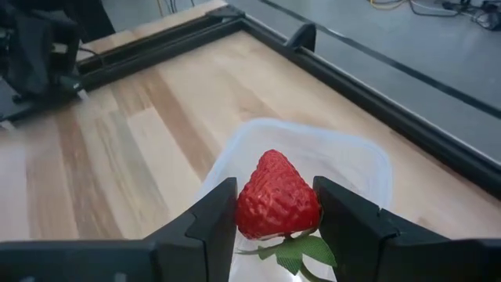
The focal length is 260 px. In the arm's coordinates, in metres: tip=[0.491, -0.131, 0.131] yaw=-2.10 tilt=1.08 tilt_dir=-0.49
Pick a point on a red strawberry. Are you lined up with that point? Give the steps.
Red strawberry: pixel (277, 202)
Where the gripper would land if lowered straight down: (276, 185)
Offset right in the picture ≈ 0.000 m
Offset up in the picture ≈ -0.013 m
Picture right, in the arm's axes = (cos(yaw), sin(yaw)) = (cos(-2.10), sin(-2.10)) = (-0.505, -0.863)
Picture up, in the arm's axes = (-sin(yaw), cos(yaw)) = (0.863, -0.505)
Move = offset right × picture right + offset up × picture up = 0.000 × (-0.505, -0.863) + (-0.013) × (0.863, -0.505) = (-0.011, 0.007) m
Goal = tip + move = (0.491, -0.131) + (-0.011, 0.007) = (0.480, -0.124) m
Distance to move = √((-0.011)² + 0.007²) = 0.013 m
Lined up (within 0.02 m)? 0.013 < 0.02, so yes
